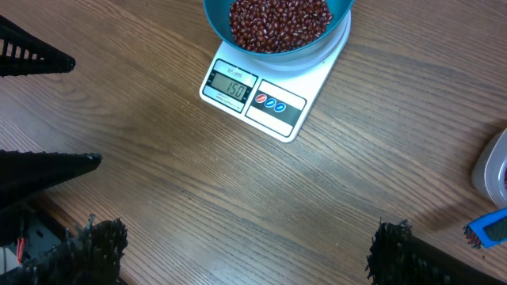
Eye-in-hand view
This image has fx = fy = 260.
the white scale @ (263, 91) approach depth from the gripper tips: 271 mm
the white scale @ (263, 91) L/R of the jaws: Right
